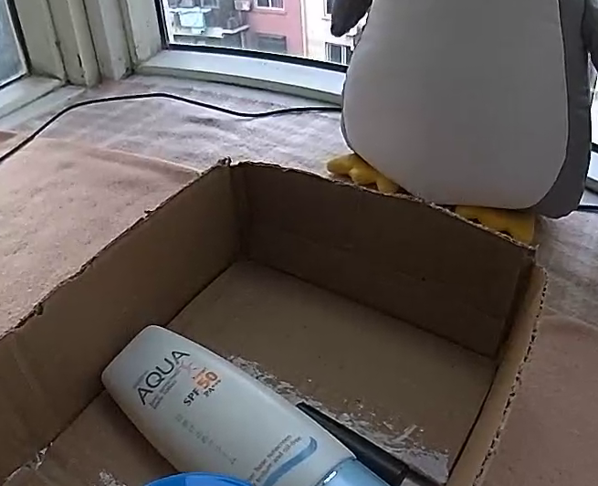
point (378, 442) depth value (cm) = 21.9
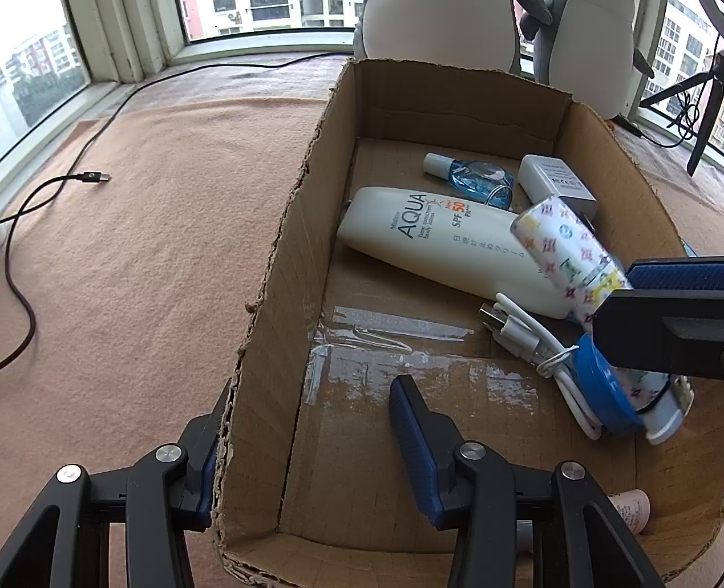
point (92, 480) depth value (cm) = 5.8
